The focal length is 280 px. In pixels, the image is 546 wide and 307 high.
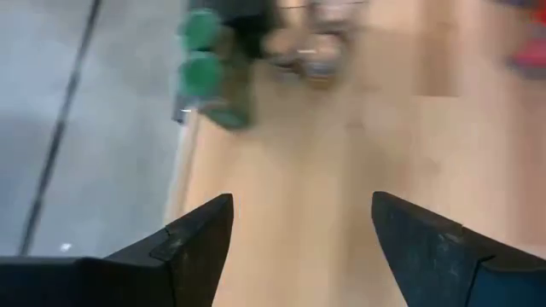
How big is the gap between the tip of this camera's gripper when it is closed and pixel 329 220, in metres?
0.188

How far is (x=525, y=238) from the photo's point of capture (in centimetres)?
27.5

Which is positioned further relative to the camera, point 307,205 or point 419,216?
point 307,205

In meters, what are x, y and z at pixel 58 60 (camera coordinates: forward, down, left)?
(1.816, -0.635, 1.437)

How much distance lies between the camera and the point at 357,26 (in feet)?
1.067

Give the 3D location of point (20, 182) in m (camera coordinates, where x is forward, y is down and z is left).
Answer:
(1.653, 0.159, 1.534)

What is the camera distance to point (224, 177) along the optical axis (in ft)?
1.069

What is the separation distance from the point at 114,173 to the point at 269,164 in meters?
1.427

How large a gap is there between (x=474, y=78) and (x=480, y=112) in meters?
0.042

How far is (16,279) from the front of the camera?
0.035 m

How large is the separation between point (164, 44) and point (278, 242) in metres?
1.598

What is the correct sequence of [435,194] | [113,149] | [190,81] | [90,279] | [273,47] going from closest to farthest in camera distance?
[90,279] → [190,81] → [273,47] → [435,194] → [113,149]

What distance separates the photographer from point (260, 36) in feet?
0.983

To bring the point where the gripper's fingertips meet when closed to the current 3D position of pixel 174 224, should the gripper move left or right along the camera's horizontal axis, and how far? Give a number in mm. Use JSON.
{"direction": "left", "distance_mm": 38}

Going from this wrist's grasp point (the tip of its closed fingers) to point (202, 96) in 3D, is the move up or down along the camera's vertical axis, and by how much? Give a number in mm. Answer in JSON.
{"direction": "up", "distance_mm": 70}

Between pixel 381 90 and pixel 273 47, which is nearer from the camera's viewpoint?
pixel 273 47

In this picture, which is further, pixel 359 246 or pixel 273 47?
pixel 359 246

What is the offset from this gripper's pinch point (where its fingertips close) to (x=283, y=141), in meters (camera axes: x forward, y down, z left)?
(0.207, -0.035, 0.000)

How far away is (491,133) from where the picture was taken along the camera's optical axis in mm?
303

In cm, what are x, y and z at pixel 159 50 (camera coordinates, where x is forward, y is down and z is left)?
(156.6, -59.8, 65.5)

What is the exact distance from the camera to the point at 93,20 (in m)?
1.790

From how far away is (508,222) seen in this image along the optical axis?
0.281 meters

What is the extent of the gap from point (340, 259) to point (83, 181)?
1673mm

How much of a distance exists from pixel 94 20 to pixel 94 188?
1132 millimetres

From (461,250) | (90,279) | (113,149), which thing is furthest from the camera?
(113,149)

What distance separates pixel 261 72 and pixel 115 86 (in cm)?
158.0

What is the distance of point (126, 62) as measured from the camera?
1.617m
